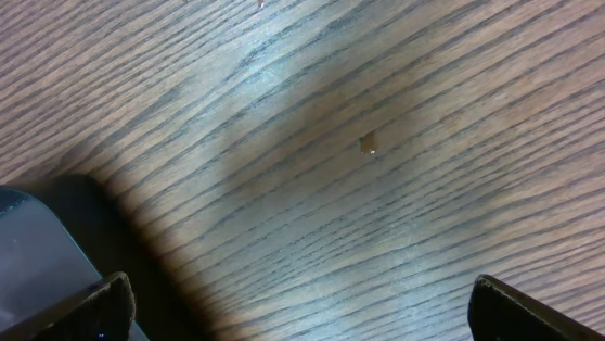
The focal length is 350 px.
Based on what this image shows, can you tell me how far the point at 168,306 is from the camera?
183mm

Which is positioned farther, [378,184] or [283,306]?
[283,306]

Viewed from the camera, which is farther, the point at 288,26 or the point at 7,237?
the point at 7,237

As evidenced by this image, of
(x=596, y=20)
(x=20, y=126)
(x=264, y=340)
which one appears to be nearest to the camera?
(x=596, y=20)

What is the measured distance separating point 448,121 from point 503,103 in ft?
0.087

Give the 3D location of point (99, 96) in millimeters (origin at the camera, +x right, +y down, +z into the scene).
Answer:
(-99, -36, 169)

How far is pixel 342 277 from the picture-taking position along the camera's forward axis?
0.629ft

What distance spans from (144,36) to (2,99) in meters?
0.081

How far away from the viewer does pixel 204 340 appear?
20.0 centimetres

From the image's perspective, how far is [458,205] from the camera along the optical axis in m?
0.179

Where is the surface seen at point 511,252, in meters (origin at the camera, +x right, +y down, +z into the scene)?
(0.109, 0.043, 0.185)

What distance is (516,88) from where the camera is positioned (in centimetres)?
16.2

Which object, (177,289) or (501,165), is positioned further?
(177,289)

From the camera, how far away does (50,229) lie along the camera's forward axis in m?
0.186

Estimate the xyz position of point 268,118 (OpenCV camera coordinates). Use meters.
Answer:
(-0.017, -0.025, 0.170)

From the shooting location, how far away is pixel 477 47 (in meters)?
0.158

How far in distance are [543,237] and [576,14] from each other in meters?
0.107

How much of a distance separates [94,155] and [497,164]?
202mm

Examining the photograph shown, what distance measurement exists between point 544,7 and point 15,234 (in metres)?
0.284

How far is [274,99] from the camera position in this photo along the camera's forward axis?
167 millimetres

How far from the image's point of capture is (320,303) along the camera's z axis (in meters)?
0.197

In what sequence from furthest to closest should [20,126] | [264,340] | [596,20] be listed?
[264,340], [20,126], [596,20]

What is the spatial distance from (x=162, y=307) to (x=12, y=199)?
0.093 meters
